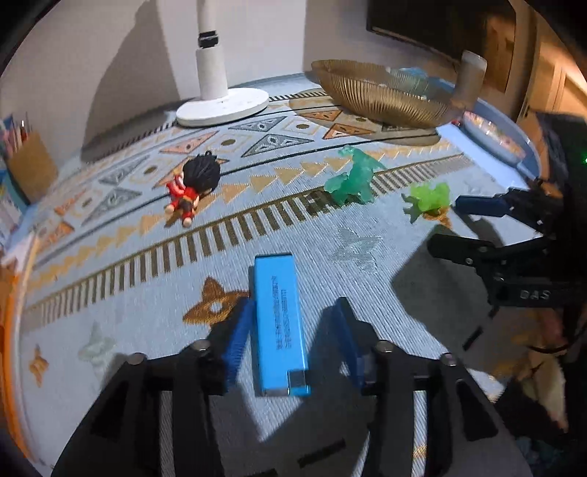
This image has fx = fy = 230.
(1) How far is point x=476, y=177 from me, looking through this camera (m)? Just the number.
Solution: 0.223
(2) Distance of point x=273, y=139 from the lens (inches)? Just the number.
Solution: 9.6
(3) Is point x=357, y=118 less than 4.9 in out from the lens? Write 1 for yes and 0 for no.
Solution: 0
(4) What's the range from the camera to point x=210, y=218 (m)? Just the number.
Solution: 0.169
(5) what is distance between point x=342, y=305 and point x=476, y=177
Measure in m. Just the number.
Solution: 0.286
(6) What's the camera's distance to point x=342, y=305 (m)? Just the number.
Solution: 0.107
